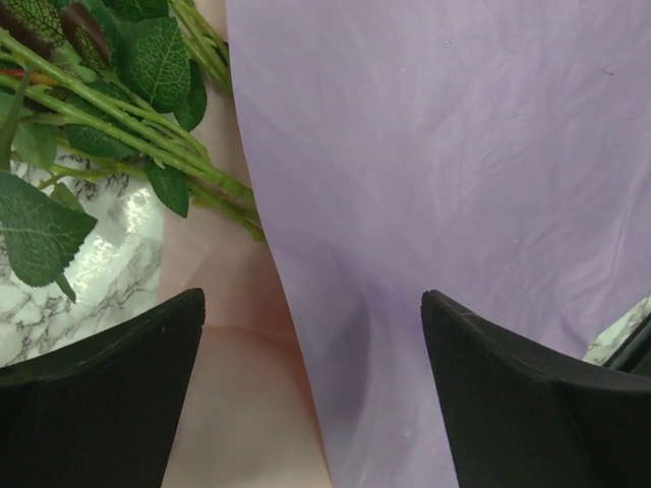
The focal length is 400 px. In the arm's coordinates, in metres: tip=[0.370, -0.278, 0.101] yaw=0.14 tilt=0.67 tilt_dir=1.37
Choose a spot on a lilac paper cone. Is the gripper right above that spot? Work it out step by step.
Lilac paper cone: at (453, 146)
Going straight down, the gripper lands at: (280, 248)
Offset right in the image ≈ 0.104 m
Offset up in the image ≈ 0.055 m
Image right, in the arm's axes = (cos(yaw), sin(yaw)) = (cos(0.14), sin(0.14)) = (0.990, 0.140)
Image up, in the arm's axes = (-sin(yaw), cos(yaw)) = (-0.140, 0.990)
Move = offset right × image right + offset up × image up = 0.104 × (0.990, 0.140) + 0.055 × (-0.140, 0.990) = (0.095, 0.069) m
Target = tip + move = (0.370, -0.278) + (0.095, 0.069) = (0.465, -0.209) m
Distance to move = √(0.095² + 0.069²) = 0.117 m
Lined up (within 0.02 m)? 0.117 ≥ 0.02, so no
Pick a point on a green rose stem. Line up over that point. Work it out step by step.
Green rose stem: at (175, 157)
Going straight down, the gripper lands at: (280, 248)
Offset right in the image ≈ -0.048 m
Offset up in the image ≈ 0.051 m
Image right, in the arm's axes = (cos(yaw), sin(yaw)) = (cos(0.14), sin(0.14)) = (0.990, 0.140)
Image up, in the arm's axes = (-sin(yaw), cos(yaw)) = (-0.140, 0.990)
Move = offset right × image right + offset up × image up = -0.048 × (0.990, 0.140) + 0.051 × (-0.140, 0.990) = (-0.055, 0.044) m
Target = tip + move = (0.370, -0.278) + (-0.055, 0.044) = (0.315, -0.234) m
Distance to move = √((-0.055)² + 0.044²) = 0.070 m
Lined up already (within 0.02 m)? 0.070 ≥ 0.02, so no
